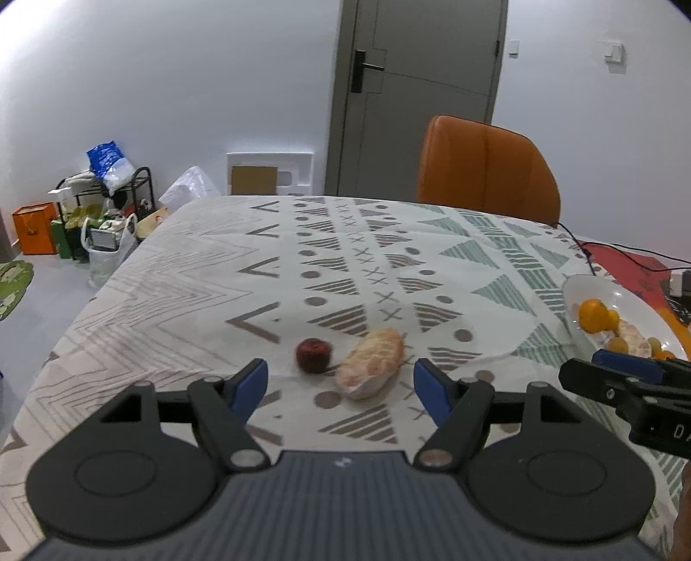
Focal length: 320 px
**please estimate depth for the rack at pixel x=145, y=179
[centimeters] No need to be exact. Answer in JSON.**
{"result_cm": 143}

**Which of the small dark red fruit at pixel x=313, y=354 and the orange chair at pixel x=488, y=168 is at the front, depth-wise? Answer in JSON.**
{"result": "small dark red fruit"}

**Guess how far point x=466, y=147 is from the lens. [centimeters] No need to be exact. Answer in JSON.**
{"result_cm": 71}

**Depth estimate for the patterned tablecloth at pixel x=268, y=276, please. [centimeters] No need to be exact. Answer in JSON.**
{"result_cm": 31}

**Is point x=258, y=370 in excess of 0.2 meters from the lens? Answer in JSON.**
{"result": false}

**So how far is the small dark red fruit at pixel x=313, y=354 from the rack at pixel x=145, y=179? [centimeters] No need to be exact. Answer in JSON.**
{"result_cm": 172}

